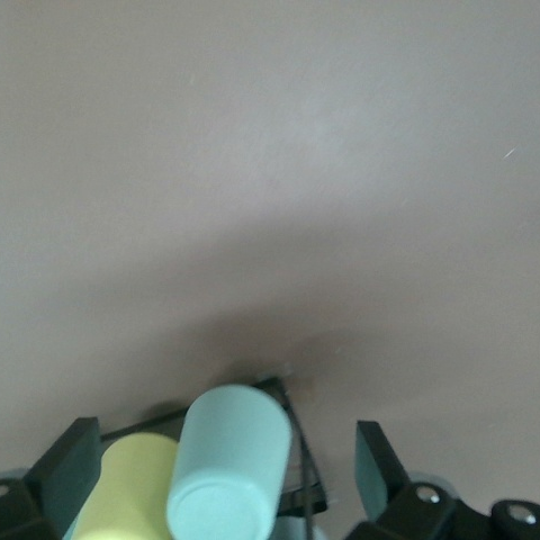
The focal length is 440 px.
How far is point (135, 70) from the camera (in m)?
0.343
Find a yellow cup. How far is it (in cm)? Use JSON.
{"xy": [124, 509], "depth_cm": 25.3}
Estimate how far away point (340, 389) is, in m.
0.381
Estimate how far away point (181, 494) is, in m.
0.226
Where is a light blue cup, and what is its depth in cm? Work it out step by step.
Position in the image: (231, 461)
Opposite edges: (176, 455), (283, 477)
Apparent span = √((283 - 176)² + (477 - 455)²) = 109 px
Actual span ≈ 6.3 cm
Depth = focal length × actual span / apparent span = 440 × 6.3 / 109 = 25.4 cm
